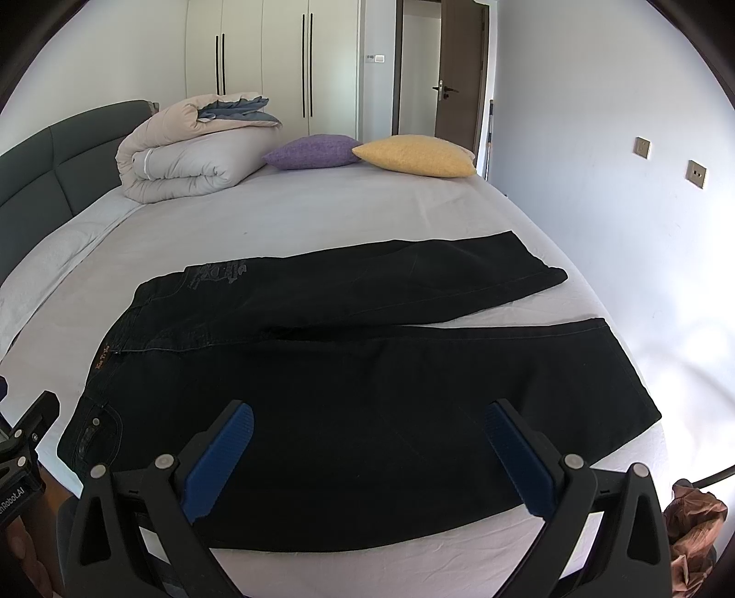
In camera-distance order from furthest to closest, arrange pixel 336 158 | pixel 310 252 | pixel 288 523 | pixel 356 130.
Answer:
pixel 356 130
pixel 336 158
pixel 310 252
pixel 288 523

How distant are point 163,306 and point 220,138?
90.6cm

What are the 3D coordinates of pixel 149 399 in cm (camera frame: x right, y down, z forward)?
(-24.9, 9.2, 23.8)

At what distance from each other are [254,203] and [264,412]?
68.3cm

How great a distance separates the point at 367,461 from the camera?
0.232m

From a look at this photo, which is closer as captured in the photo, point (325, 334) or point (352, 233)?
point (325, 334)

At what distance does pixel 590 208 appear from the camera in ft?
3.715

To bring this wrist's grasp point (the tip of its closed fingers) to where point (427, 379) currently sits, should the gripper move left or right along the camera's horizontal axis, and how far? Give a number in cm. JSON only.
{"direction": "right", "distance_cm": 6.2}

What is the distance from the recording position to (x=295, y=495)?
0.205 m

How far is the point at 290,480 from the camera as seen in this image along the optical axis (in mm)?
215

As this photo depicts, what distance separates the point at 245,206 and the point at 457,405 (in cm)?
75.8

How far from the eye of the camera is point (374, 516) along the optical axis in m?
0.195

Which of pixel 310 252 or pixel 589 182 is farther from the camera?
pixel 589 182

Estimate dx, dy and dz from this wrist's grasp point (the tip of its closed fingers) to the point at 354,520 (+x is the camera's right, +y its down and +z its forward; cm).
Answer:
(-1.4, 13.2, 6.3)

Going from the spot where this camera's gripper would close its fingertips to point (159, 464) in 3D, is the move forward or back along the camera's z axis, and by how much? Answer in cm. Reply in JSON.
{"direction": "back", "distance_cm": 6.8}

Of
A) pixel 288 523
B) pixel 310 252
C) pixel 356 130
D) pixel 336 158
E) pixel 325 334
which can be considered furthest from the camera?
pixel 356 130

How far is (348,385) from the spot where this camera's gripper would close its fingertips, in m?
0.173

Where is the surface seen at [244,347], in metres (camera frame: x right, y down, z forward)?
(-0.150, 0.035, 0.314)

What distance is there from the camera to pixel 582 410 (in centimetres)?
26.0

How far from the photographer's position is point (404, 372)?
31.3 centimetres

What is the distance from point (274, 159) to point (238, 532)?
50.21 inches

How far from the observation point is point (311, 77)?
215.4 centimetres

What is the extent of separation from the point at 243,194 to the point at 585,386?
3.377 feet

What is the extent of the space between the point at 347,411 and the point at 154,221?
0.971 m

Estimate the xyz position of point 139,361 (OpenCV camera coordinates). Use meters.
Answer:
(-0.298, 0.056, 0.275)

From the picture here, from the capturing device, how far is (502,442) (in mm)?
93

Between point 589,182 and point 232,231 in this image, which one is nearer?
point 232,231
